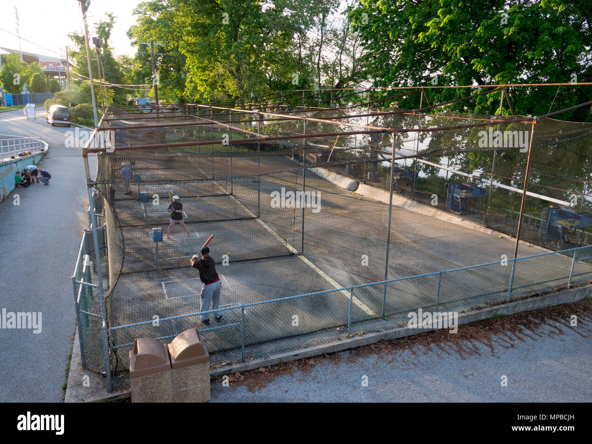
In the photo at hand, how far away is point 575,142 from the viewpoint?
14115mm

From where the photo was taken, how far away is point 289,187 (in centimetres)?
2042

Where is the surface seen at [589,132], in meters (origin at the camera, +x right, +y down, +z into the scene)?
(8.42, -2.58, 11.81)

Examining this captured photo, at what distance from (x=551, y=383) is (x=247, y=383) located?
210 inches

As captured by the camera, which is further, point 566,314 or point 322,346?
point 566,314

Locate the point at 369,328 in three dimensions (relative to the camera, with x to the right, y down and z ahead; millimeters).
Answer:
(1518, 2196, 8516)

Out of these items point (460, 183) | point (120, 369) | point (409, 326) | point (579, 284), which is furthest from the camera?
point (460, 183)

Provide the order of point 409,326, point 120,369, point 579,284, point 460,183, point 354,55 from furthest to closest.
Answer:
point 354,55 > point 460,183 > point 579,284 > point 409,326 > point 120,369

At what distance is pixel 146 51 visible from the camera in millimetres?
42711

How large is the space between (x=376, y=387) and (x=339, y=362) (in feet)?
2.84

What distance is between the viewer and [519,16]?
1545 centimetres

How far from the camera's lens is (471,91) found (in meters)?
19.2

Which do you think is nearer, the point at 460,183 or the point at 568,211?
the point at 568,211

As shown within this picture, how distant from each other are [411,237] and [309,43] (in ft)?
75.9

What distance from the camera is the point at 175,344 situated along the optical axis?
20.7 feet

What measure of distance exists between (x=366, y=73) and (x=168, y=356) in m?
22.8

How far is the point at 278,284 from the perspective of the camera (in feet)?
35.2

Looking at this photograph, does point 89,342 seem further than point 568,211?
No

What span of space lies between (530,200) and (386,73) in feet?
34.1

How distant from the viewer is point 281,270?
38.1ft

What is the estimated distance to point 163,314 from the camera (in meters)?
9.00

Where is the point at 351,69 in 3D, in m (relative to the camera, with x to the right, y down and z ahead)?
(4.38, -12.09, 32.63)
